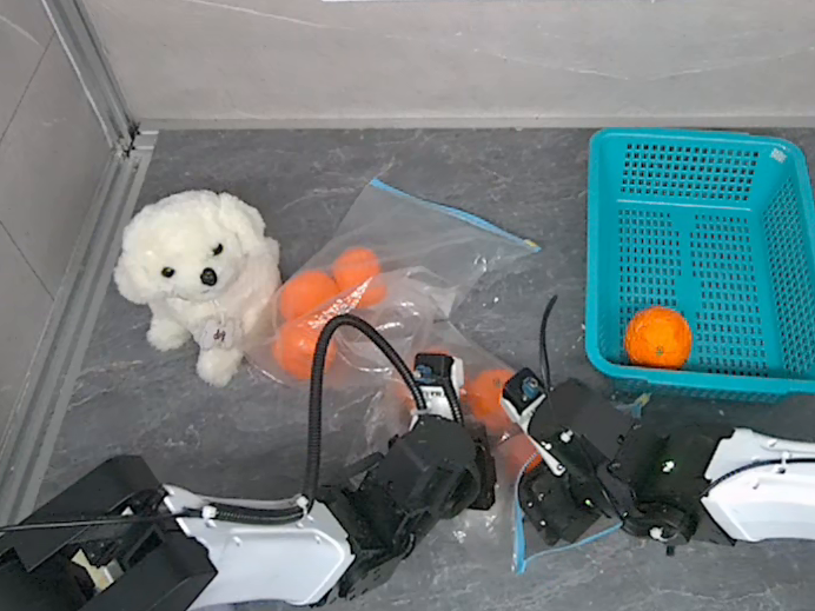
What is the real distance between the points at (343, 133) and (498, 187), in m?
0.245
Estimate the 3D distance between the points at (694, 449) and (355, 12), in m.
0.723
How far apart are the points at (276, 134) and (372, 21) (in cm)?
22.8
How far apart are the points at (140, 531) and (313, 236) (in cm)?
62.0
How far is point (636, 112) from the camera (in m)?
1.267
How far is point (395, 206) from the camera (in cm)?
112.0
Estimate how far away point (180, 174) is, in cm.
118.6
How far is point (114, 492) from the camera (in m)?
0.483
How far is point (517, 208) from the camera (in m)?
1.136
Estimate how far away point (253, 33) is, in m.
1.147
